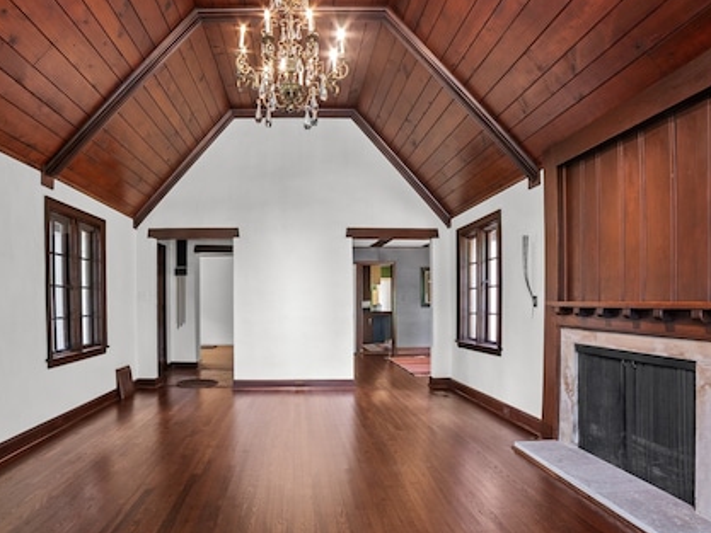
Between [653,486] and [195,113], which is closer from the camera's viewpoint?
[653,486]

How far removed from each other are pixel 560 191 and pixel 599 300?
3.22 feet

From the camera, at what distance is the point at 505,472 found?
11.4 feet

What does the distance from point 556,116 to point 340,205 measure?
339 centimetres

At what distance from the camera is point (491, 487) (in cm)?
319

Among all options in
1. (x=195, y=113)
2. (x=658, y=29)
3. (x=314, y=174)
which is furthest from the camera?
(x=314, y=174)

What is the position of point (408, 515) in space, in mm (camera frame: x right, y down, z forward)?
(287, 1388, 2729)

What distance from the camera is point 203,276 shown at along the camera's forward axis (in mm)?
12729

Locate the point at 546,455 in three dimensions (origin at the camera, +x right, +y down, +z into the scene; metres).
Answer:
(1.39, 1.39, 3.69)

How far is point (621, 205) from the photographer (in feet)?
11.7

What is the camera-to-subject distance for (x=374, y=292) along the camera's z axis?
1287 centimetres

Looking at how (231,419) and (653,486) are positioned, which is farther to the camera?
(231,419)

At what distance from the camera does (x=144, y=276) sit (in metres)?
6.58

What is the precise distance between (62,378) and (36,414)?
555 mm

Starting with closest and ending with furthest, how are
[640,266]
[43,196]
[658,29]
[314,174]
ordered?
[658,29], [640,266], [43,196], [314,174]

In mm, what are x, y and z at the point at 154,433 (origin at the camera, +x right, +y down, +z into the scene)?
(-1843, 1529, 4333)

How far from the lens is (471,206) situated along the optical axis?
625cm

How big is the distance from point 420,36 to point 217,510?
3941 millimetres

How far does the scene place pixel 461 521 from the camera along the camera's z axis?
2.67 meters

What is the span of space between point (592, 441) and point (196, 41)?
4.87 meters

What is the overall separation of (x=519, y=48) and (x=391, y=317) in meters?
8.50

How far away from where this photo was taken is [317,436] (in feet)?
14.1

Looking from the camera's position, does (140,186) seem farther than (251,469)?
Yes
